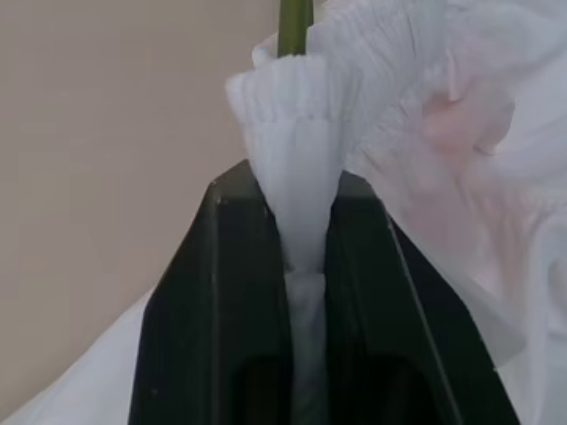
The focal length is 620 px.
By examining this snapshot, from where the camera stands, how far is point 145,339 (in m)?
0.064

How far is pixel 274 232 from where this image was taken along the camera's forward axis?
0.229 feet

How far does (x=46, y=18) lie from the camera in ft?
0.910

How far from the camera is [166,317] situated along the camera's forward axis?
2.54 inches

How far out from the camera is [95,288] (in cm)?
23.0

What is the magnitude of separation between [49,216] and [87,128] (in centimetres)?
4.0

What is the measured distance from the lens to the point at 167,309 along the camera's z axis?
0.065 m

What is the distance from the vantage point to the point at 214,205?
7.2 cm

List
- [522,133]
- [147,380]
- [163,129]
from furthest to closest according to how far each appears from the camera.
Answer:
[163,129], [522,133], [147,380]

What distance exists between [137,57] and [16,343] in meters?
0.125

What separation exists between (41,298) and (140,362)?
0.627 feet

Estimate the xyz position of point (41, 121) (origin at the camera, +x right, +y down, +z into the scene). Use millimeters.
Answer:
(-106, -39, 260)

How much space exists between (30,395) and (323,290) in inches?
7.47

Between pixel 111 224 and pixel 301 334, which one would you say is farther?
pixel 111 224

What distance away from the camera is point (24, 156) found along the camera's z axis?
258 millimetres

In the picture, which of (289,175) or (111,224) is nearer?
(289,175)

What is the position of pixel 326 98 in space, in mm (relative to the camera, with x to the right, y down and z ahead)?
(5, -13, 72)

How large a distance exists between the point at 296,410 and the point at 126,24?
0.752 feet

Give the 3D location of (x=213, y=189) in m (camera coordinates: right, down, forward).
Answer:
(-0.009, -0.003, 0.075)

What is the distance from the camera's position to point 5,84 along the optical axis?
0.893 feet

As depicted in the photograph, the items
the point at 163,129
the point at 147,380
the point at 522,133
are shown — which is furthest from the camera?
the point at 163,129
